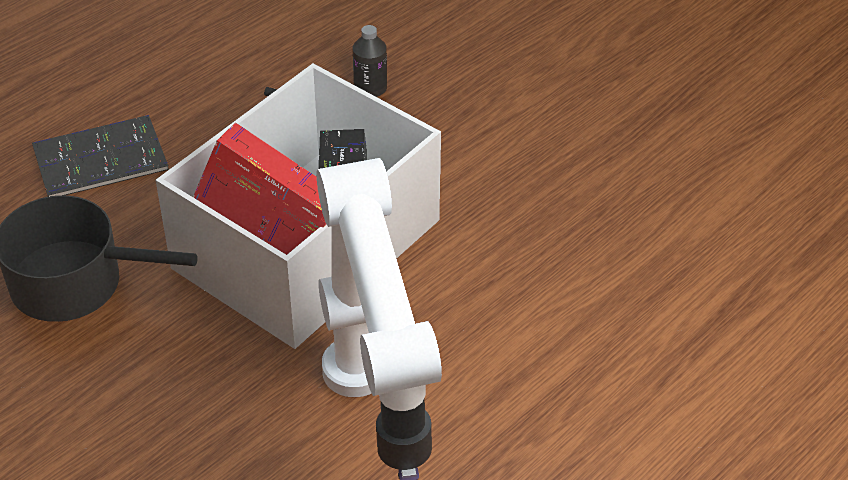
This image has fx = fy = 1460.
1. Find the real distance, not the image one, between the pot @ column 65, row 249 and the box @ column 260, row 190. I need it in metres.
0.47 m
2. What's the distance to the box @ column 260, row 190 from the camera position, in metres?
2.40 m
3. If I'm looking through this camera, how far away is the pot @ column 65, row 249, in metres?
2.65 m
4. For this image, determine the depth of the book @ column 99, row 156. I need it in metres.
2.81 m
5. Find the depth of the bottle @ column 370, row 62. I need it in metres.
2.89 m
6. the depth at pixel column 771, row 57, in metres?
3.05 m
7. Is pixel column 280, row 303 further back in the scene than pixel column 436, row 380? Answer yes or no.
Yes
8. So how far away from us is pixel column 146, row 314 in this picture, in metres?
2.54 m
